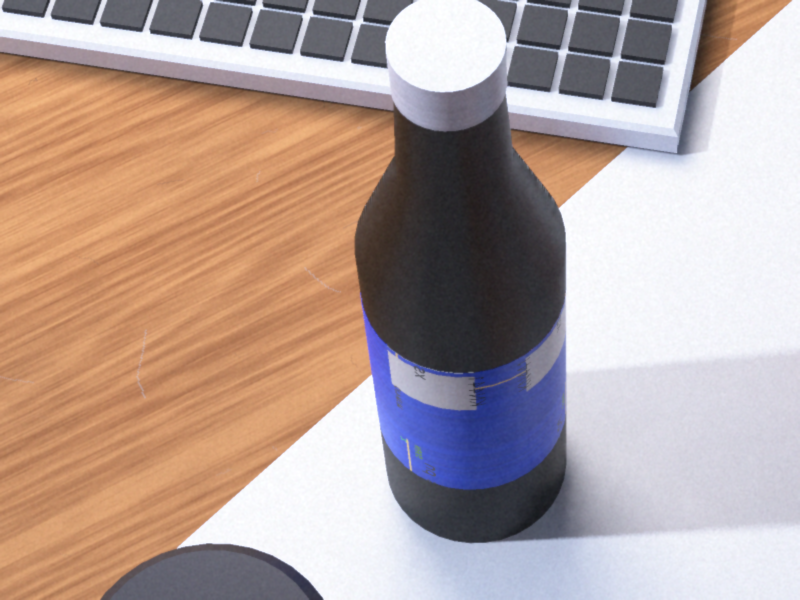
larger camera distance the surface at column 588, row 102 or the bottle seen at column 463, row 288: the surface at column 588, row 102
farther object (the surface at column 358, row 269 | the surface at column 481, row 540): the surface at column 481, row 540
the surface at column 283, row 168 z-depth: 85cm
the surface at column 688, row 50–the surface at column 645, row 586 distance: 20cm
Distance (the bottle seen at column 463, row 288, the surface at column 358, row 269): 4cm
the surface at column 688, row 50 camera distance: 85cm
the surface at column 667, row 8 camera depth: 86cm
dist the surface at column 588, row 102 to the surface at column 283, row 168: 11cm
